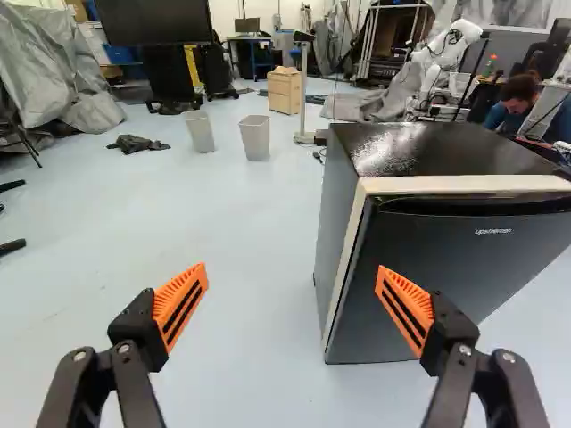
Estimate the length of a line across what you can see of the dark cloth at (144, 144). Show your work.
Real size ≈ 71.1 cm
Endpoints: (108, 144), (169, 144)
Apparent size = 169 − 108 = 61 px
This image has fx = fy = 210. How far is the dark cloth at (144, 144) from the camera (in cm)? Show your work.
Depth = focal length × real size ÷ apparent size = 210 × 71.1 ÷ 61 = 244.8 cm
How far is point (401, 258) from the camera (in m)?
0.42
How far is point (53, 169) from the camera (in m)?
2.04
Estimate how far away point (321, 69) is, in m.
6.64
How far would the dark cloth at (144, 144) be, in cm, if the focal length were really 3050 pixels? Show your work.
Depth = focal length × real size ÷ apparent size = 3050 × 71.1 ÷ 61 = 3555.0 cm
